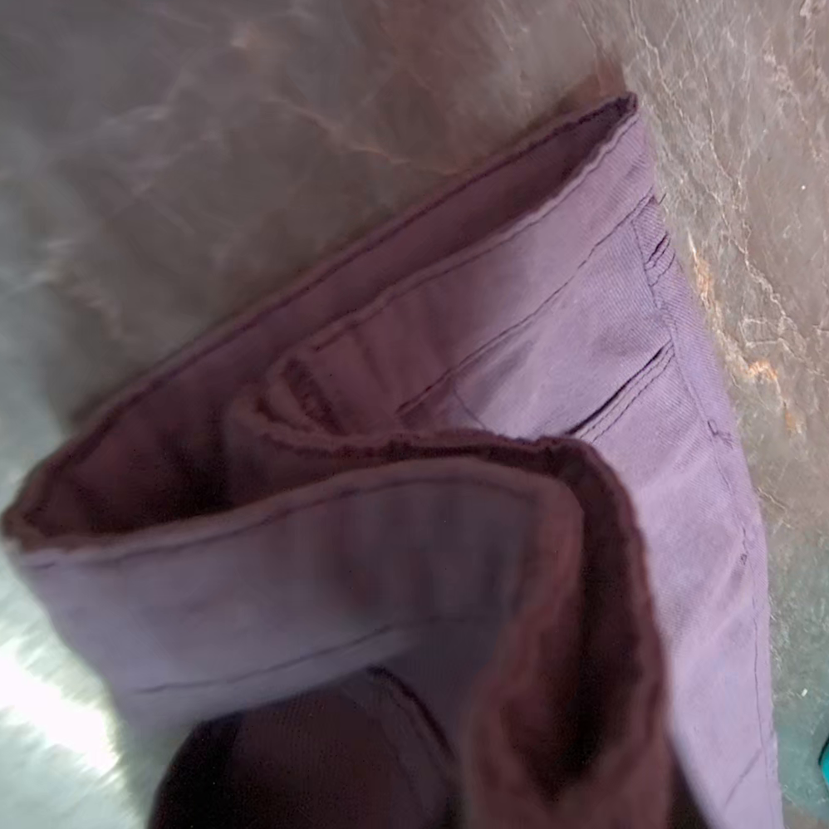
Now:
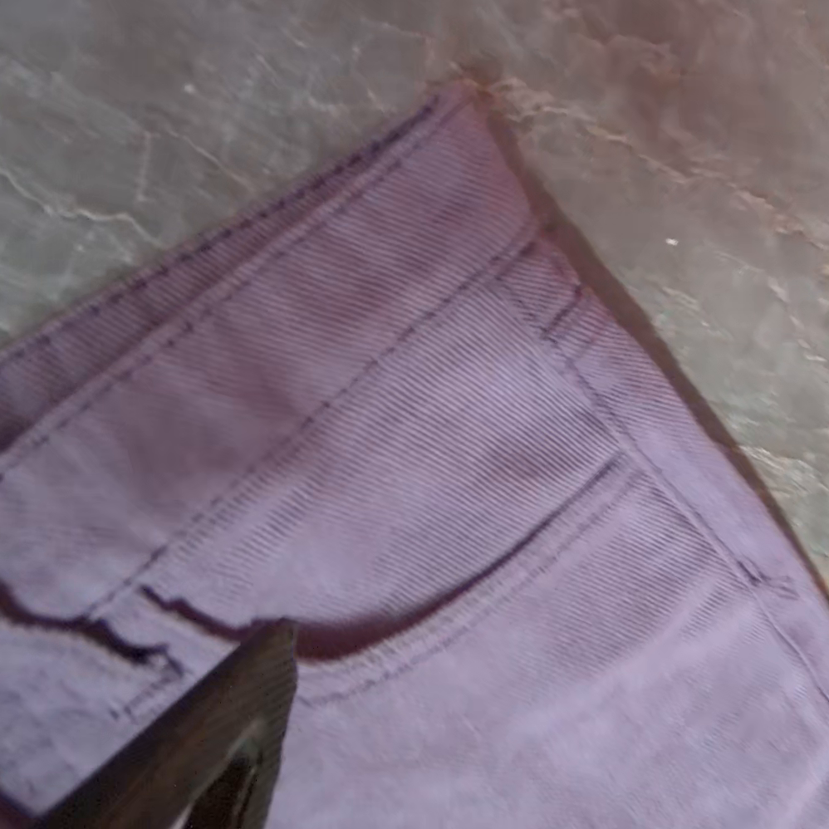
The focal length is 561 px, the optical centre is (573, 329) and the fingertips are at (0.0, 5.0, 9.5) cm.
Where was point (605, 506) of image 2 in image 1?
[652, 379]
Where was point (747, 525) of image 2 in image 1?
[717, 397]
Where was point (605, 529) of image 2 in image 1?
[649, 394]
